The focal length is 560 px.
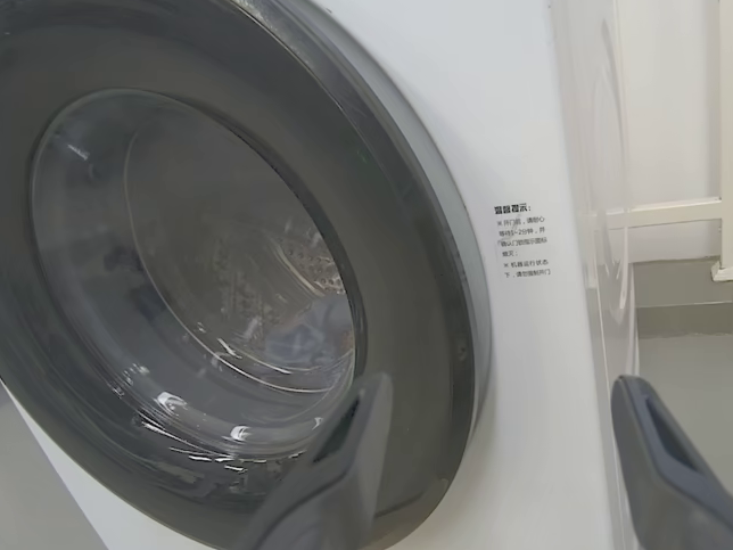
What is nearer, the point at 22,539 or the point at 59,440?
the point at 59,440

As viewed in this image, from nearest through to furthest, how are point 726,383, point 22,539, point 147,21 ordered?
1. point 147,21
2. point 726,383
3. point 22,539

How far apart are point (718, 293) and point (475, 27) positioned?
0.885 metres

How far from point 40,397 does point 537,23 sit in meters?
0.508

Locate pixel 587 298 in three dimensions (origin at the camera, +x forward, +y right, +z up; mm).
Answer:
(318, 133, -14)

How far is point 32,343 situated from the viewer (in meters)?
0.533

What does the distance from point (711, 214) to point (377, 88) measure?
885mm

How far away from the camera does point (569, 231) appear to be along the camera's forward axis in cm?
30.3

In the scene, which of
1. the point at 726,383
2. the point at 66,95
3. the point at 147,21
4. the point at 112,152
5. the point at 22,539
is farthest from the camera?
the point at 22,539

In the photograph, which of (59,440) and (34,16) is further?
(59,440)

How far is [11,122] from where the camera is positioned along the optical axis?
43.7cm

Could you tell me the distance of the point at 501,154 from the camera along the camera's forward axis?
30.4 centimetres

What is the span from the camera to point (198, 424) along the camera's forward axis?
52.8 cm

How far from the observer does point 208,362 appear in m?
0.582

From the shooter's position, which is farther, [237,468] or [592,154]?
[237,468]

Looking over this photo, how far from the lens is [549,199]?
11.87 inches

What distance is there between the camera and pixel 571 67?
292mm

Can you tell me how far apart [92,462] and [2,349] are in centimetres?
12.2

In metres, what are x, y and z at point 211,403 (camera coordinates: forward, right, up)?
(0.540, -0.137, -0.118)

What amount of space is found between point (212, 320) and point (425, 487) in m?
0.307

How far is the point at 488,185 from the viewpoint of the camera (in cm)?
31.4

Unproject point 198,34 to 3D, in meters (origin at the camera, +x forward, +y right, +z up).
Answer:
(0.322, -0.086, 0.127)

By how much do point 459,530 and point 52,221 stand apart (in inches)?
15.98
